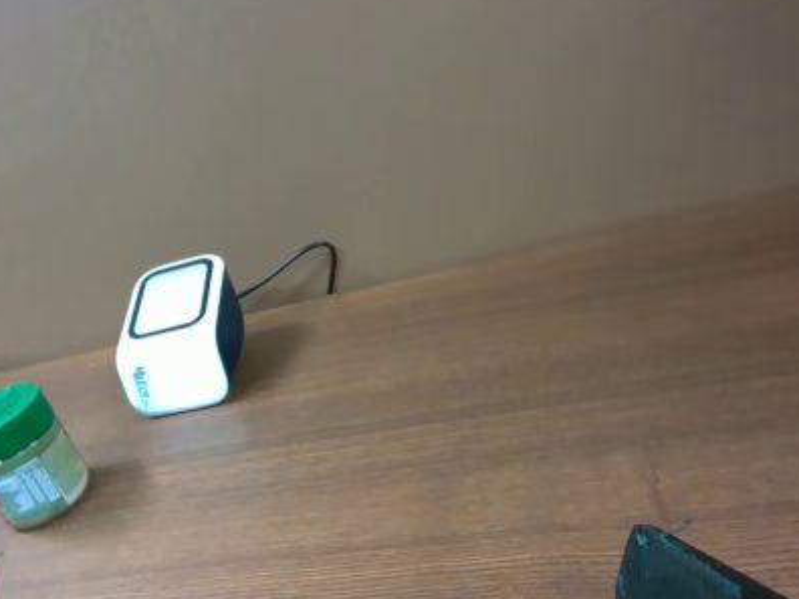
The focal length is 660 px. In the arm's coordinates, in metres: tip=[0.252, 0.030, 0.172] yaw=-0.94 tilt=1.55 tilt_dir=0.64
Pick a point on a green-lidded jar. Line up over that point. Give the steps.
Green-lidded jar: pixel (13, 444)
Spot straight below the gripper: below the image
Gap right in the image ≈ -0.241 m
Gap up in the image ≈ 0.277 m
Image right, in the arm's axes = (cos(yaw), sin(yaw)) = (cos(-0.94), sin(-0.94)) = (0.590, -0.808)
Image up, in the arm's axes = (-sin(yaw), cos(yaw)) = (0.808, 0.590)
Move = gap right × image right + gap up × image up = -0.241 × (0.590, -0.808) + 0.277 × (0.808, 0.590) = (0.082, 0.358) m
New position = tip + move = (0.252, 0.030) + (0.082, 0.358) = (0.334, 0.388) m
Length of the move = √(0.082² + 0.358²) = 0.367 m
Lined up to begin with (within 0.02 m)? 0.367 ≥ 0.02, so no
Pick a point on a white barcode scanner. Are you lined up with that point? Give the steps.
White barcode scanner: pixel (182, 327)
Spot straight below the gripper: below the image
Gap right in the image ≈ -0.144 m
Gap up in the image ≈ 0.393 m
Image right, in the arm's axes = (cos(yaw), sin(yaw)) = (cos(-0.94), sin(-0.94)) = (0.590, -0.808)
Image up, in the arm's axes = (-sin(yaw), cos(yaw)) = (0.808, 0.590)
Move = gap right × image right + gap up × image up = -0.144 × (0.590, -0.808) + 0.393 × (0.808, 0.590) = (0.233, 0.348) m
New position = tip + move = (0.252, 0.030) + (0.233, 0.348) = (0.485, 0.378) m
Length of the move = √(0.233² + 0.348²) = 0.419 m
Lined up (within 0.02 m)? 0.419 ≥ 0.02, so no
